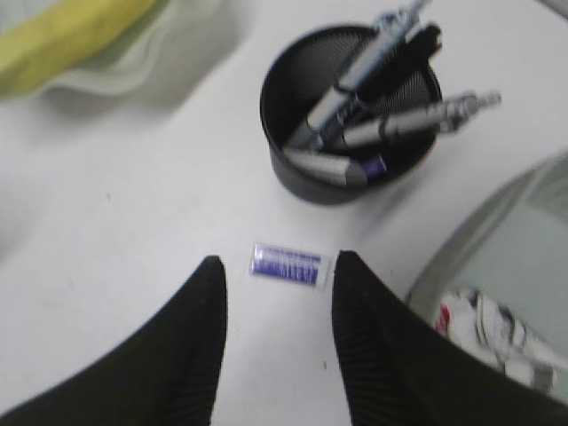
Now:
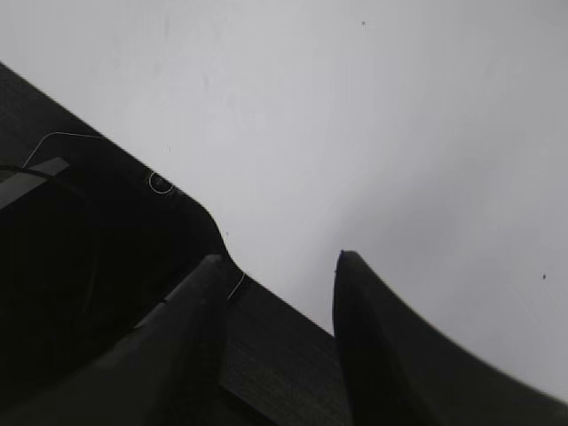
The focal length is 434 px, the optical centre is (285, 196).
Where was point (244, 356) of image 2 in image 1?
out of view
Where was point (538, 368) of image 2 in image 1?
out of view
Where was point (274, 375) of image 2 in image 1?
out of view
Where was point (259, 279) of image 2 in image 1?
out of view
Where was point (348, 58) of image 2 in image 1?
out of view
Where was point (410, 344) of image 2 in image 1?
on the gripper
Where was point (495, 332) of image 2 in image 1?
out of view
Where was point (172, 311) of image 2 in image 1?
on the gripper
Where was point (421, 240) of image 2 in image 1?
out of view
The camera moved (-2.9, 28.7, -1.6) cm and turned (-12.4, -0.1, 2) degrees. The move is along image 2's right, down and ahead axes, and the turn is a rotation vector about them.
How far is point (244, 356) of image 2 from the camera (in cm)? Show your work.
Same point in image 1: out of view, so can't triangulate
Depth ~ 120.9 cm
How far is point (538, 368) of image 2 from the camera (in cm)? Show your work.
Same point in image 1: out of view, so can't triangulate
Depth ~ 34.0 cm
